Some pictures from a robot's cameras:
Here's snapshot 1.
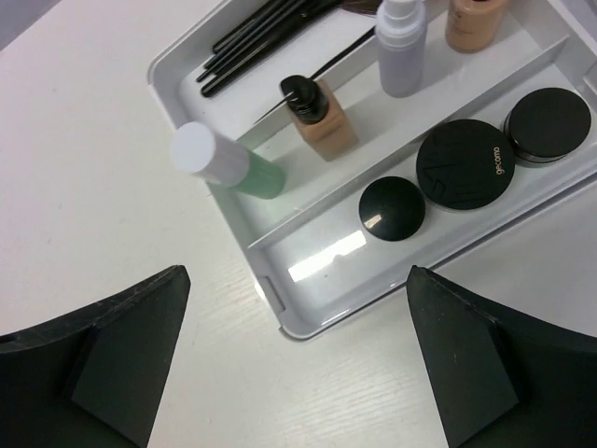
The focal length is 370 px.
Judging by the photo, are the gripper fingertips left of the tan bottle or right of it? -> Left.
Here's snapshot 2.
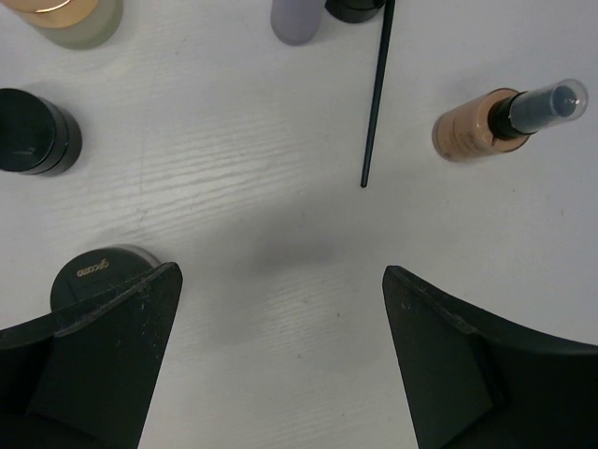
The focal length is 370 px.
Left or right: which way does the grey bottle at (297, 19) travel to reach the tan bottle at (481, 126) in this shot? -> Right.
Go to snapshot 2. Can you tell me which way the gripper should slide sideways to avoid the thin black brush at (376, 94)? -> Left.
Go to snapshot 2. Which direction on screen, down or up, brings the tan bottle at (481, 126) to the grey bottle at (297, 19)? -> Up.
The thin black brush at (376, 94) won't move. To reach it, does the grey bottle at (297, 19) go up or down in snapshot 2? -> Down.
